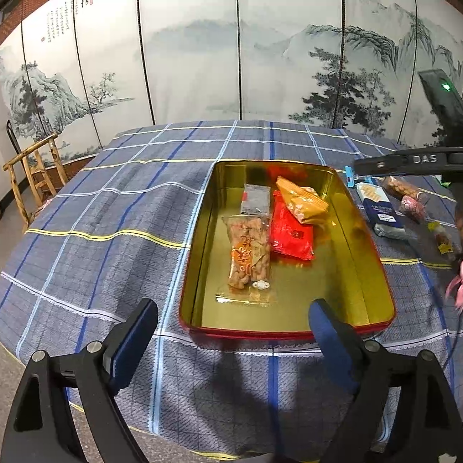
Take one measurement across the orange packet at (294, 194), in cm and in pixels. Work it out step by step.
Actual size ≈ 7.9 cm
Edges: (277, 178), (324, 223)
Size in the image = √((324 - 277)² + (223 - 178)²) = 65 px
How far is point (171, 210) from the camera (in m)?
0.290
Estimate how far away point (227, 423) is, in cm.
12.8
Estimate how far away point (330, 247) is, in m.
0.250
